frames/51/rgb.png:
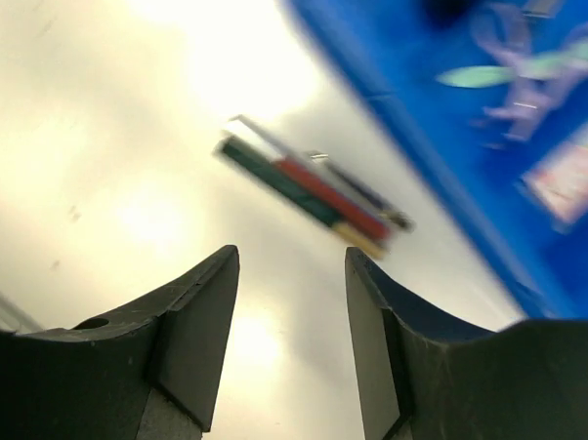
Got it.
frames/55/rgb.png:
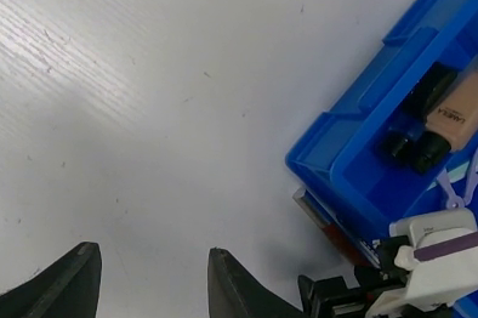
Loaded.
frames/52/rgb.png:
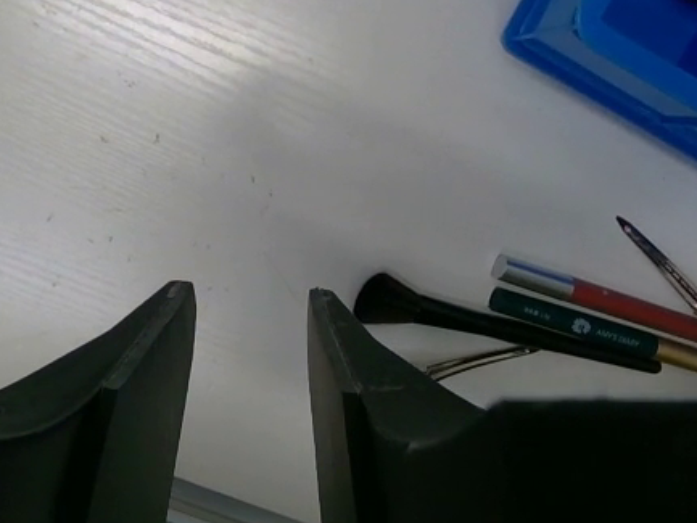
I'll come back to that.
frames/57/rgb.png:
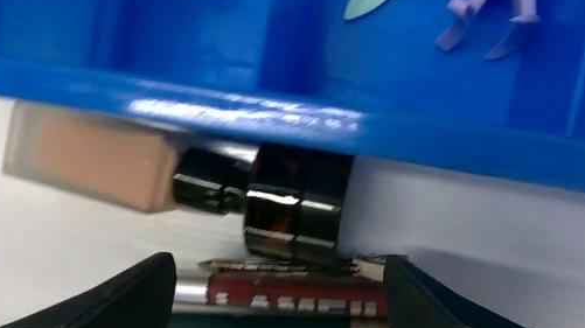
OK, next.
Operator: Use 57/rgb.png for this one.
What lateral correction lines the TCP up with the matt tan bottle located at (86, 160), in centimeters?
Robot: Seen from the wrist camera, the matt tan bottle located at (86, 160) is offset from the fingertips by 7.3 cm to the left.
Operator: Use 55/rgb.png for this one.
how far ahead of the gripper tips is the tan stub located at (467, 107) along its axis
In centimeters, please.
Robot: Ignoring sideways offset, the tan stub located at (467, 107) is ahead of the fingertips along the gripper's pointing direction by 20.1 cm.
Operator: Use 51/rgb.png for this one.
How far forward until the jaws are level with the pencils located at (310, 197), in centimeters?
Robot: Looking down the gripper's axis, the fingertips are behind the pencils located at (310, 197) by 8.4 cm.
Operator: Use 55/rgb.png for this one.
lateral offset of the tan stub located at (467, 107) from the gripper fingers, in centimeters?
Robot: Taken left-right from the claw, the tan stub located at (467, 107) is located 22.9 cm to the right.
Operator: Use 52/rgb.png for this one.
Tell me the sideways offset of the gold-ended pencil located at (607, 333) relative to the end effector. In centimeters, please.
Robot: Taken left-right from the claw, the gold-ended pencil located at (607, 333) is located 18.3 cm to the right.
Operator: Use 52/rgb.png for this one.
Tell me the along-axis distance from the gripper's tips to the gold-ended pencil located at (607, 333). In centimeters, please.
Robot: The along-axis distance from the fingertips to the gold-ended pencil located at (607, 333) works out to 8.8 cm.
